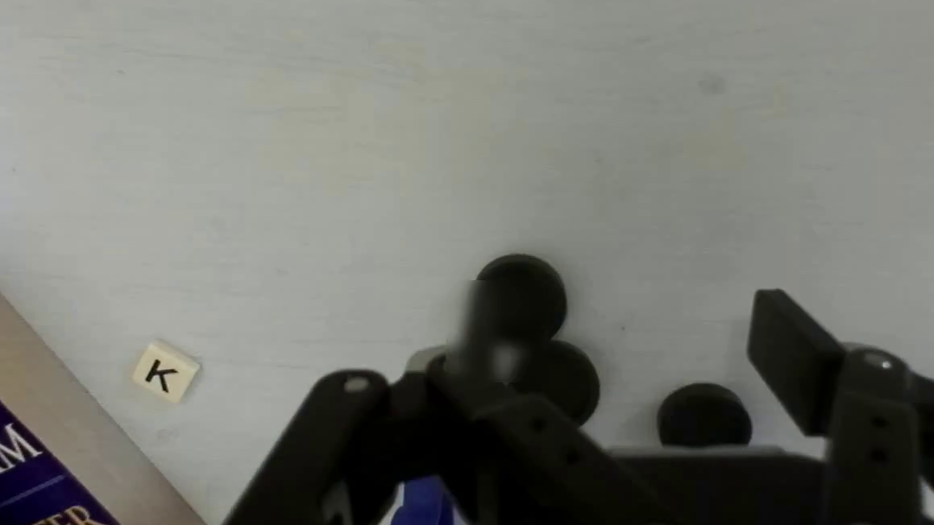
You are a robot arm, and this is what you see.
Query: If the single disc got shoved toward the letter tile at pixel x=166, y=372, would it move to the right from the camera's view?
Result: no
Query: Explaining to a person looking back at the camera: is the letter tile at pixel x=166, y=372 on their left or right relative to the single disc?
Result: right
